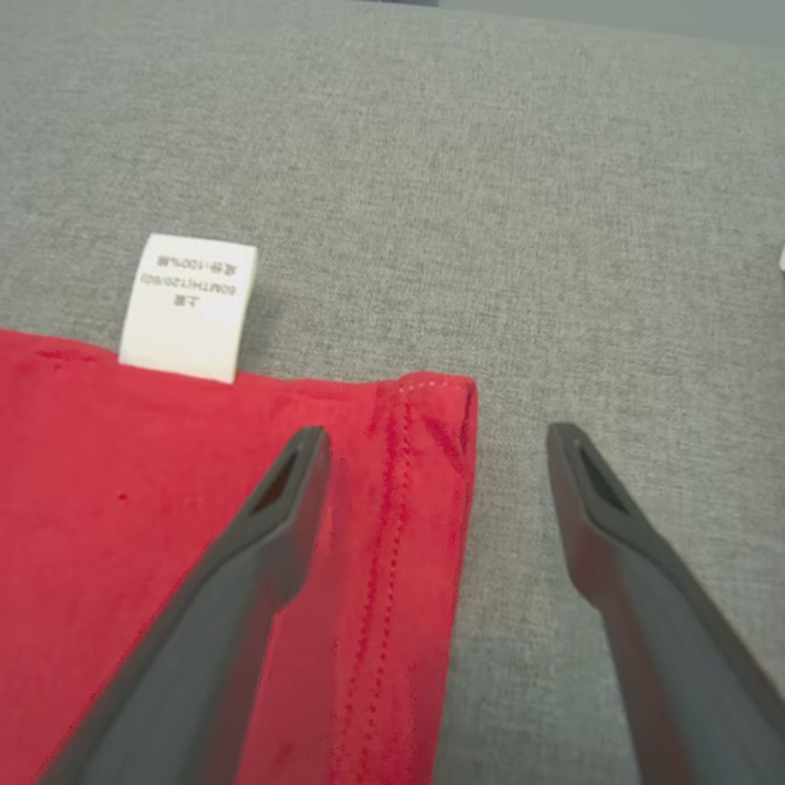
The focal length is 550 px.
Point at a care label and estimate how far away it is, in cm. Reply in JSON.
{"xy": [187, 307], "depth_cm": 12.5}
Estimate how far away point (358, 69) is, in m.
0.195
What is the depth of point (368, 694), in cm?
10.3
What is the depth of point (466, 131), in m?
0.177
